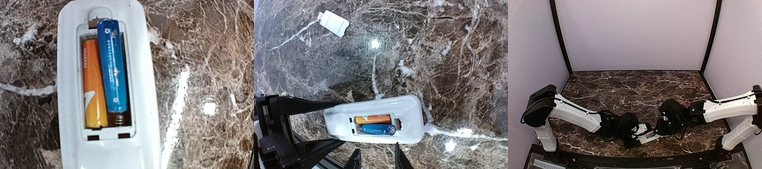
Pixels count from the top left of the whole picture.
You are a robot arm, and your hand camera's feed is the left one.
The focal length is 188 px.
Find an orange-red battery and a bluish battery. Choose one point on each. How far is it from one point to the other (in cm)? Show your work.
Orange-red battery: pixel (94, 85), depth ≈ 8.6 cm
Bluish battery: pixel (111, 66), depth ≈ 8.4 cm
Offset in the image plane ≈ 1.1 cm
Depth offset = 8.6 − 8.4 = 0.2 cm
Distance = √(offset in the image plane² + depth offset²) = √(1.1² + 0.2²) = 1.1 cm
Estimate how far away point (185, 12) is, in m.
0.116
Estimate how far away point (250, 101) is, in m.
0.107
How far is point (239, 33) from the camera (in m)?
0.115
